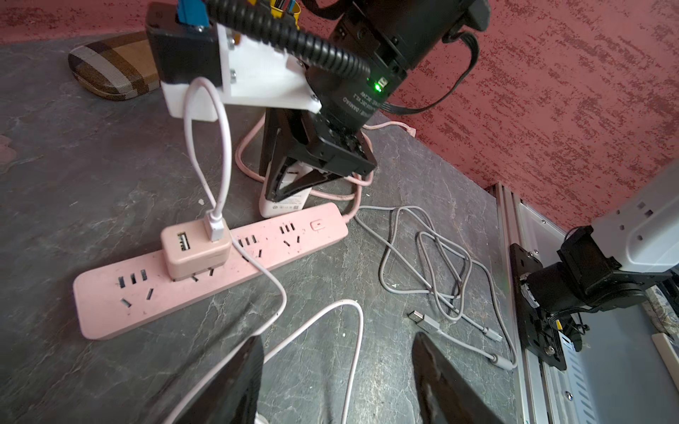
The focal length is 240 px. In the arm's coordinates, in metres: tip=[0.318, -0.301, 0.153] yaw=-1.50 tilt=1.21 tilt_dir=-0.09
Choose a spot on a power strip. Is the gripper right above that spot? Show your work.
Power strip: at (126, 293)
Spot straight below the gripper: (269, 387)
Gap right in the picture ≈ -0.115 m
Gap up in the picture ≈ 0.043 m
Picture right, in the arm's axes = (cos(yaw), sin(yaw)) = (cos(-1.50), sin(-1.50)) = (0.071, -0.997)
Picture up, in the arm's axes = (-sin(yaw), cos(yaw)) = (0.997, 0.071)
Move = gap right * picture right + gap up * picture up = -0.115 * (0.071, -0.997) + 0.043 * (0.997, 0.071) = (0.035, 0.118) m
Target = tip + move = (0.318, -0.301) + (0.035, 0.118) = (0.353, -0.183) m
Length of the move = sqrt(0.035^2 + 0.118^2) = 0.123 m
Lined up (within 0.02 m)? 0.123 >= 0.02, so no
